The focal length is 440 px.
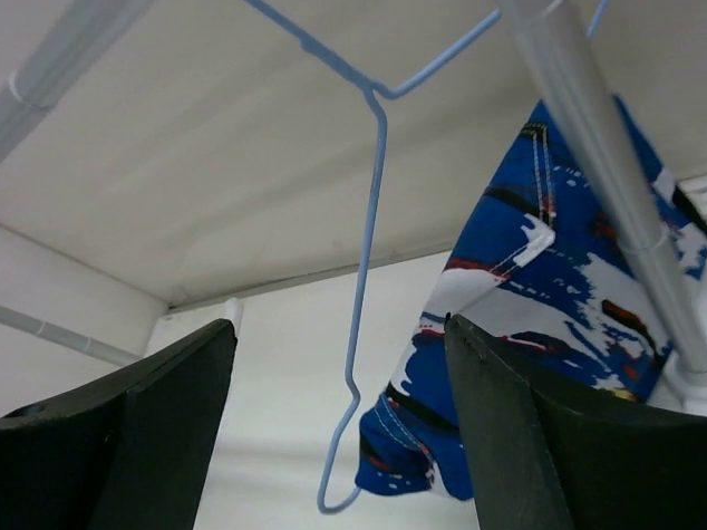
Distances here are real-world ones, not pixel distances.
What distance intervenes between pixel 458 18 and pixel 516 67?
0.246ft

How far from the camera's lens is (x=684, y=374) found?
1.244 feet

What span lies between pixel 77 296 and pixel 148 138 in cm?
55.1

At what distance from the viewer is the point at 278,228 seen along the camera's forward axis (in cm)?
72.4

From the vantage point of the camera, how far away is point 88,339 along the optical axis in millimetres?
616

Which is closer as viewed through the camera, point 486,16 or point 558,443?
point 558,443

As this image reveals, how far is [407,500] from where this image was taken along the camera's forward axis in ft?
1.636

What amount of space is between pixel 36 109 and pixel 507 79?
38.5cm

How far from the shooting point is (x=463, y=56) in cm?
41.3

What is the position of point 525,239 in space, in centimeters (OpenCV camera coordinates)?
(9.5, -1.4, 24.2)

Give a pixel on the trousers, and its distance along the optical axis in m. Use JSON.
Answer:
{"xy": [532, 333], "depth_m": 0.260}

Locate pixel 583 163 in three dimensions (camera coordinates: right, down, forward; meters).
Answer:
(0.102, -0.045, 0.194)

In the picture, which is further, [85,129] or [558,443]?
[85,129]

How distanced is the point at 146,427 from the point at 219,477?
2.305 feet

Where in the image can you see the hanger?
(360, 285)

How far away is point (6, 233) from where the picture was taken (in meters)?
0.875

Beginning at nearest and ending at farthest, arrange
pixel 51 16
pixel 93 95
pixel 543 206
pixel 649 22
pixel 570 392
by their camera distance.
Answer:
pixel 570 392, pixel 543 206, pixel 649 22, pixel 51 16, pixel 93 95

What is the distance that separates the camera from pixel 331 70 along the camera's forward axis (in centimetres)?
44.8

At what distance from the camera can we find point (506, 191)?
0.815 ft
